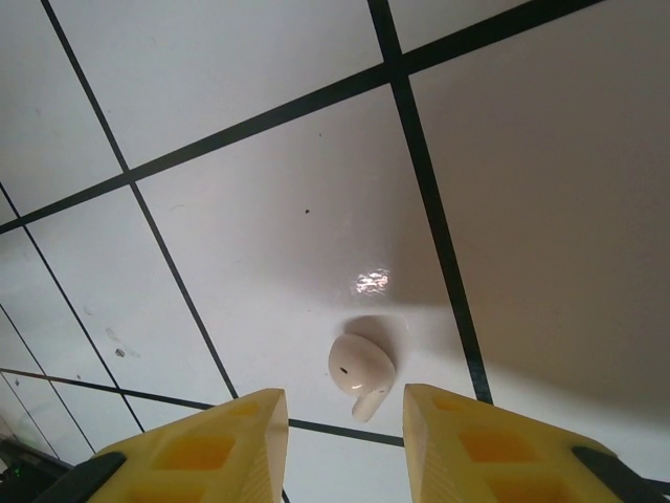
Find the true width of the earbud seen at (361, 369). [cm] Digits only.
1.6
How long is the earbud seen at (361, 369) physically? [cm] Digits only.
2.3
